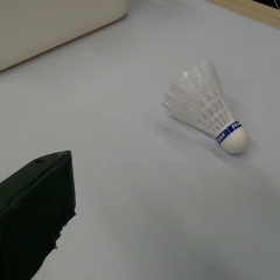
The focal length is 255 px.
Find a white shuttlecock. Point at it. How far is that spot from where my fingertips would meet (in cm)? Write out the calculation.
Where the fingertips would meet: pixel (192, 154), depth ~ 11.2 cm
White shuttlecock: pixel (211, 107), depth ~ 21.8 cm
Ahead = object depth - fingertip depth = 21.8 - 11.2 = 10.6 cm
Right of the fingertips ~ 2.5 cm
Down from the fingertips ~ -3.4 cm
Straight-line distance = sqrt(ahead**2 + right**2 + down**2) = sqrt(10.6**2 + 2.5**2 + (-3.4)**2) = 11.4 cm
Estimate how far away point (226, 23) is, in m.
0.37
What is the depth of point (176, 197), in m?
0.20
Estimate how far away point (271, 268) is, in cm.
16.7
